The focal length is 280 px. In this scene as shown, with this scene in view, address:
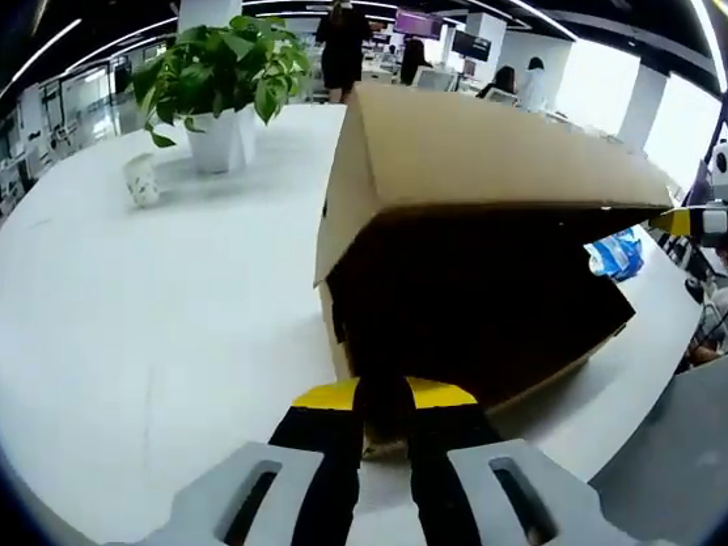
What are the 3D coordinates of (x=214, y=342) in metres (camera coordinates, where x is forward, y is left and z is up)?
(0.238, 0.148, -0.069)

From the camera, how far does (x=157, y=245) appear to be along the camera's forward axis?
0.319 metres

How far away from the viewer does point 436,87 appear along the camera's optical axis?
7.211 feet

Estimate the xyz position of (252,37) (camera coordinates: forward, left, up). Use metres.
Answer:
(0.272, 0.177, 0.342)

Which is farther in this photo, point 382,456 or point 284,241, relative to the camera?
point 284,241

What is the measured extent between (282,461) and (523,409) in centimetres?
24.8

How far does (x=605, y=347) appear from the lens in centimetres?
25.7

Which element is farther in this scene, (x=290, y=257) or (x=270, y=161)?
(x=270, y=161)

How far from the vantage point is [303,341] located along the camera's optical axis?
10.01 inches

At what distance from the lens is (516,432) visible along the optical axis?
0.196m

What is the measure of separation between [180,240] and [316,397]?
352 millimetres

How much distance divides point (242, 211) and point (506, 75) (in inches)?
125.78

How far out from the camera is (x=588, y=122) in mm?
3301

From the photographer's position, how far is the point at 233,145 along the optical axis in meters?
0.439

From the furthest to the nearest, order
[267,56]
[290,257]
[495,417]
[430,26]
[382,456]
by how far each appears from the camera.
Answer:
[430,26]
[267,56]
[290,257]
[495,417]
[382,456]

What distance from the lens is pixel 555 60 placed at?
3.395 metres

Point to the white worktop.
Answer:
(127, 325)

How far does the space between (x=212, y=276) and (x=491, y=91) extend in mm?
3120
